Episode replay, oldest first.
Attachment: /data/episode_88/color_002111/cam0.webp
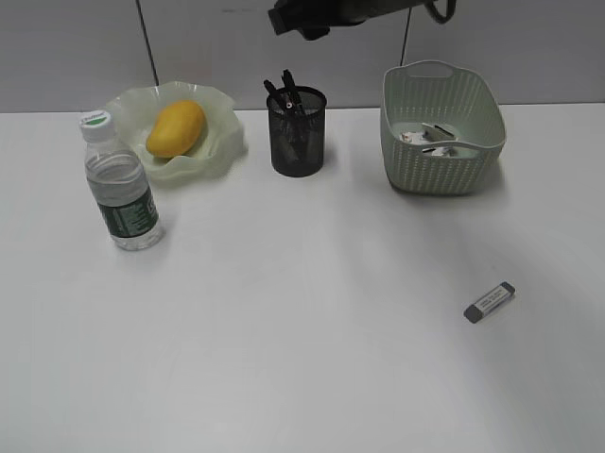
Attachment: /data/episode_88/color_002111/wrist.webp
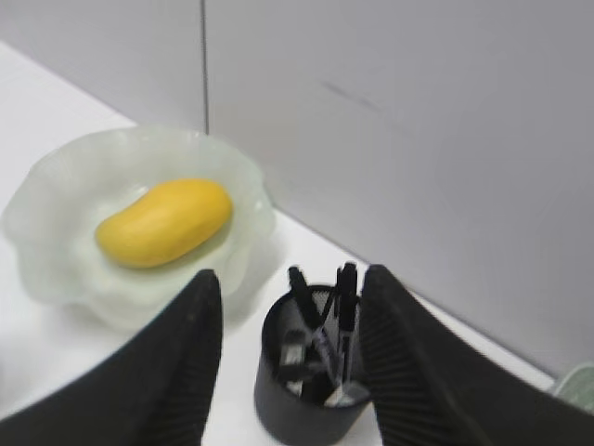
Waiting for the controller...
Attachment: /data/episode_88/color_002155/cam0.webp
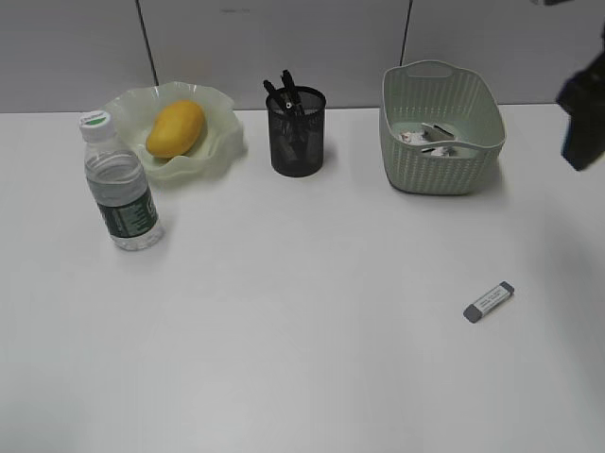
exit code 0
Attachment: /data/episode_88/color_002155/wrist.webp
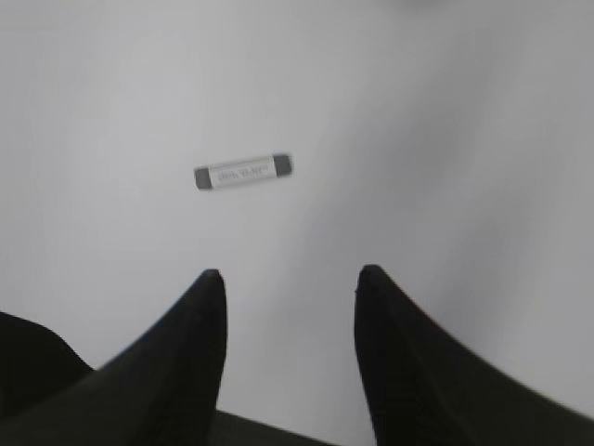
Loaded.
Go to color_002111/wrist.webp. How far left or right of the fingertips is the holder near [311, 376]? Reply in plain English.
That's 1.1 cm right.

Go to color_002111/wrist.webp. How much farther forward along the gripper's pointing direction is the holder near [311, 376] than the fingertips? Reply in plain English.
Roughly 9.3 cm ahead of the tips.

